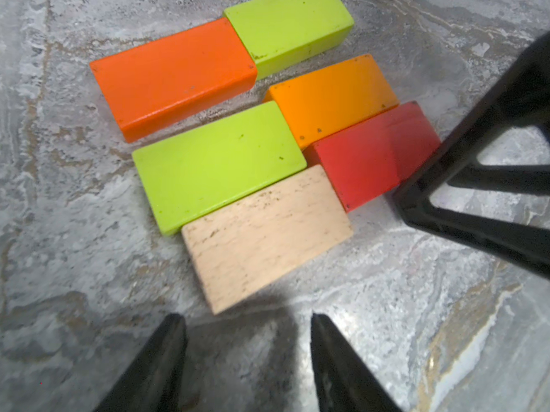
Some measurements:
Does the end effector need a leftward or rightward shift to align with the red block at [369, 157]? right
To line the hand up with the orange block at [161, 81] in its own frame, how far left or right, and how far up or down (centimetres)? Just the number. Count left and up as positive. 3.2, 7.0
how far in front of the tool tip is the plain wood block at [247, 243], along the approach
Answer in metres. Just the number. 0.010
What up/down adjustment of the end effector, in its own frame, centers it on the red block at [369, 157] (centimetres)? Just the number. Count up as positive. 4.4
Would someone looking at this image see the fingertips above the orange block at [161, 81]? no
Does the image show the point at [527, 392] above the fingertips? no
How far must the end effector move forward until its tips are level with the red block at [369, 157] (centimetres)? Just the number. 3.9
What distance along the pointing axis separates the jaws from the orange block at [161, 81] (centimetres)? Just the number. 4.3
